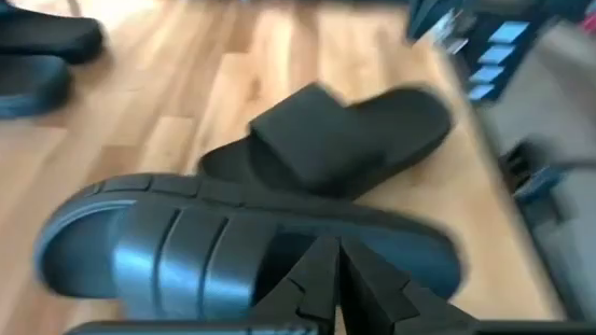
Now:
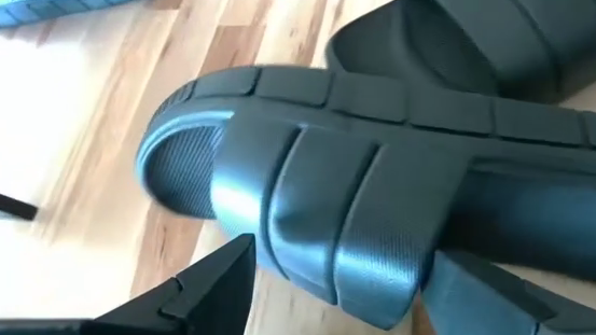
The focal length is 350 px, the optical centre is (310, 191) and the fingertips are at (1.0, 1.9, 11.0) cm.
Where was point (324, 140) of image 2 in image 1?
[196, 212]
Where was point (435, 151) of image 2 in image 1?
[260, 218]
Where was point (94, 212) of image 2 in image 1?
out of view
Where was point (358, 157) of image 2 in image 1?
[216, 221]
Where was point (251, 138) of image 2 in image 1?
[148, 215]
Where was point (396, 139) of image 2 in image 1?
[237, 215]
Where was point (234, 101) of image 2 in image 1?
[136, 193]
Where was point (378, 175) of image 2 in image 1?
[228, 230]
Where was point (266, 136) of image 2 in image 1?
[159, 214]
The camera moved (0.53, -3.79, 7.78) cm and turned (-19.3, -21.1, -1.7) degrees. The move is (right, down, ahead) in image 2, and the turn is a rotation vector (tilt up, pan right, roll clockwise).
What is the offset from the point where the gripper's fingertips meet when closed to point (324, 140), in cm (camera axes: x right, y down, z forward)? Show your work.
In image 1: (196, 212)
Lens distortion: small
With the camera's turn undone = (196, 212) rotated by (19.3, 21.1, 1.7) degrees = (329, 91)
Parallax in y = 91 − 140 = -49 px
Pixels from centre = 91 − 191 = -100 px
Depth = (focal length × move down − pixels from centre × move ahead) / parallax = (350 × (-3.79) − (-100) × 7.78) / (-49) = (-1326.5 − (-778)) / (-49) = -548.5 / (-49) = 11.2 cm
Right of the camera = (x − centre x) × depth / focal length = (324 − 310) × 11.2 / 350 = 0.4 cm
Down from the camera = (y − centre y) × depth / focal length = (140 − 191) × 11.2 / 350 = -1.6 cm
Offset = (right, down, depth) − fingertips = (0.4, -1.6, 11.2) − (1.0, 1.9, 11.0) = (-0.6, -3.5, 0.2) cm
Between the fingers? no
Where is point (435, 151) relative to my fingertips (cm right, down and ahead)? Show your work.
In image 1: (260, 218)
Lens distortion: small
With the camera's turn undone = (260, 218) rotated by (19.3, 21.1, 1.7) degrees = (393, 96)
Parallax in y = 96 − 151 = -55 px
Pixels from centre = 96 − 191 = -95 px
Depth = (focal length × move down − pixels from centre × move ahead) / parallax = (350 × (-3.79) − (-95) × 7.78) / (-55) = (-1326.5 − (-739.1)) / (-55) = -587.4 / (-55) = 10.7 cm
Right of the camera = (x − centre x) × depth / focal length = (435 − 310) × 10.7 / 350 = 3.8 cm
Down from the camera = (y − centre y) × depth / focal length = (151 − 191) × 10.7 / 350 = -1.2 cm
Offset = (right, down, depth) − fingertips = (3.8, -1.2, 10.7) − (1.0, 1.9, 11.0) = (2.8, -3.1, -0.3) cm
Between the fingers? no
